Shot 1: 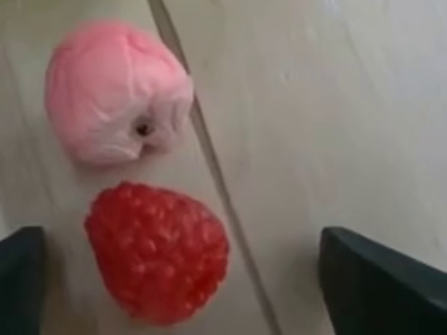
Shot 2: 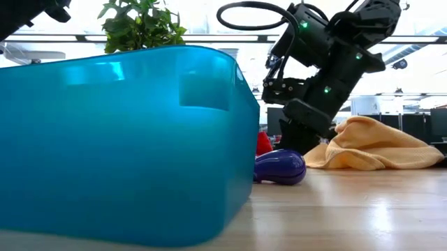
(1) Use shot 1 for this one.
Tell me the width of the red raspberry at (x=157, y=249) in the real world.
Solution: 23 mm.
